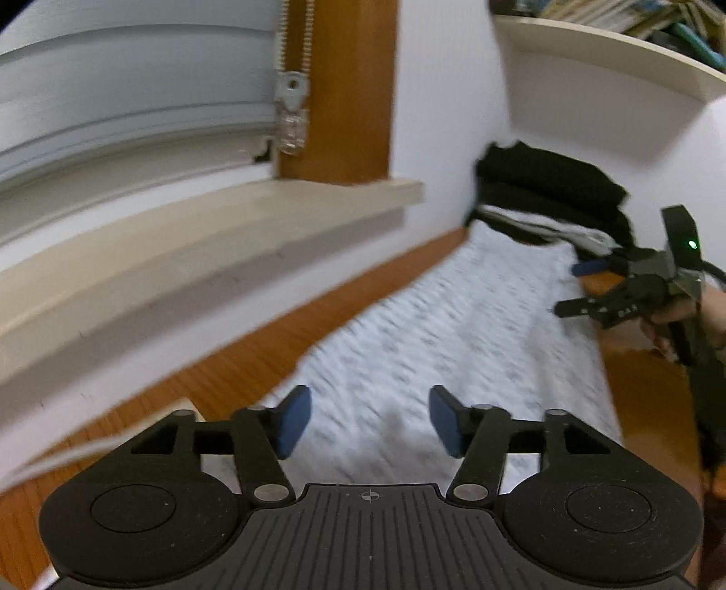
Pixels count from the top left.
Depth reading at the table @ [254, 377]? Roughly is fine.
around 25 centimetres

What's the z-distance of the spot at pixel [363, 413] from the camera? Roughly is fine.
around 22 centimetres

What's the distance to the spot at pixel [385, 399] from the camera position? Roughly is fine.
around 23 centimetres

